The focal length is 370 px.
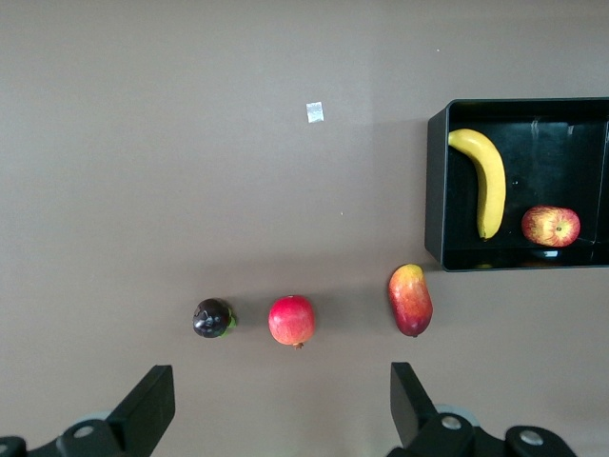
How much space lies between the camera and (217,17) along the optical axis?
0.559 metres

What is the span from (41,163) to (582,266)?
844 millimetres

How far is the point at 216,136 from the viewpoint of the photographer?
23.15 inches

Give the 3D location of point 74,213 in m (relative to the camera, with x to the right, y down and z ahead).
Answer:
(-0.383, -0.031, 0.602)

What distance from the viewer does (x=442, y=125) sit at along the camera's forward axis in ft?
1.705

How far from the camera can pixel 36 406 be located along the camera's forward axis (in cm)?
65.6

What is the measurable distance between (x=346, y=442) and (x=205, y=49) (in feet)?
2.372

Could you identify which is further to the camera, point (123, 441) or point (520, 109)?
point (520, 109)

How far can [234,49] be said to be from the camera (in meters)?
0.567

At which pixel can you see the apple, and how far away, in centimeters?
(551, 226), 56.2 centimeters

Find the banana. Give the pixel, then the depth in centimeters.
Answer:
(487,175), 57.6 centimeters

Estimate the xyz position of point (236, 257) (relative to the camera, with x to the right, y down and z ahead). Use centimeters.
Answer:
(-11.9, 4.2, 62.1)

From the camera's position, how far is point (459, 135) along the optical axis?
57.2 cm

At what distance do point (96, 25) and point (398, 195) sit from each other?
1.767 feet

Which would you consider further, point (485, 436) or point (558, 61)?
point (558, 61)

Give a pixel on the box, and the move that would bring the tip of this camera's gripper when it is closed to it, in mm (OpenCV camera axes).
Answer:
(437, 190), offset (206, -125, 392)

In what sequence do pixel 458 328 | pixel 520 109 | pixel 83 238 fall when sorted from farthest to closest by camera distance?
pixel 458 328 > pixel 83 238 > pixel 520 109

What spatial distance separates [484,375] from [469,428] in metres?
0.668

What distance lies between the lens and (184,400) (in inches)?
26.08

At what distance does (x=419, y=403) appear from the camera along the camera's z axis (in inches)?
4.60
